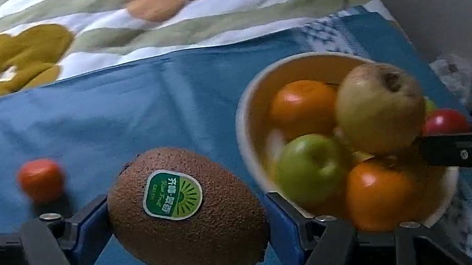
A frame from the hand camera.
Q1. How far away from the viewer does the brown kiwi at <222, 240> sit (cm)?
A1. roughly 12.0cm

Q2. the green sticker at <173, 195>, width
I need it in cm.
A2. roughly 1.9cm

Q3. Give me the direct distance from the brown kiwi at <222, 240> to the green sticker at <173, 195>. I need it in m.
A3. roughly 0.021m

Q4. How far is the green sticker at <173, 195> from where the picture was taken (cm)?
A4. roughly 12.3cm

